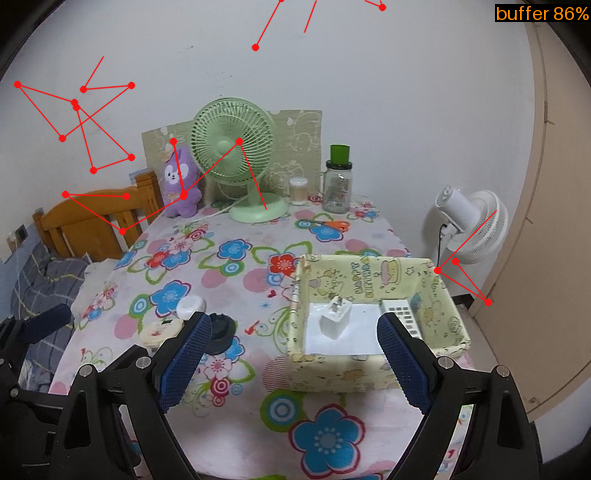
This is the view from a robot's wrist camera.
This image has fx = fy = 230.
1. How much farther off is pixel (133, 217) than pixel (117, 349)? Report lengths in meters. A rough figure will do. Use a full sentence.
Seen from the camera, pixel (133, 217) lies further off than pixel (117, 349) by about 0.44m.
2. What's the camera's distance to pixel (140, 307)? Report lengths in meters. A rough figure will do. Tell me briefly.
The camera depth at pixel (140, 307) is 0.35m.
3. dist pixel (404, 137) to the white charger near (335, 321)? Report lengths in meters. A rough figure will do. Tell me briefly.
Pixel (404, 137) and the white charger near (335, 321) are 0.66m apart.
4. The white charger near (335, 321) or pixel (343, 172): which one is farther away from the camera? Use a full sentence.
Of the white charger near (335, 321) and pixel (343, 172), the one farther from the camera is pixel (343, 172).
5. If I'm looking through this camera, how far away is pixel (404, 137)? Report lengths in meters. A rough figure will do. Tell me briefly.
Pixel (404, 137) appears at a camera distance of 0.62m.
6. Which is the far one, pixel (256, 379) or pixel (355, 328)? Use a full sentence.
From the camera's viewpoint, the farther of pixel (256, 379) and pixel (355, 328) is pixel (355, 328).
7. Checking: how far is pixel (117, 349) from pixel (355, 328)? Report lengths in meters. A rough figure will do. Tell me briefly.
Taking depth into account, pixel (117, 349) and pixel (355, 328) are 0.39m apart.
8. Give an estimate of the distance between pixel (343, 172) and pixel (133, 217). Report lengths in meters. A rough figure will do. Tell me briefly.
Pixel (343, 172) and pixel (133, 217) are 0.76m apart.
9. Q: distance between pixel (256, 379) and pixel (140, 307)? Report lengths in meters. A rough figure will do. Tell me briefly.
A string stretched from pixel (256, 379) to pixel (140, 307) would measure 0.26m.
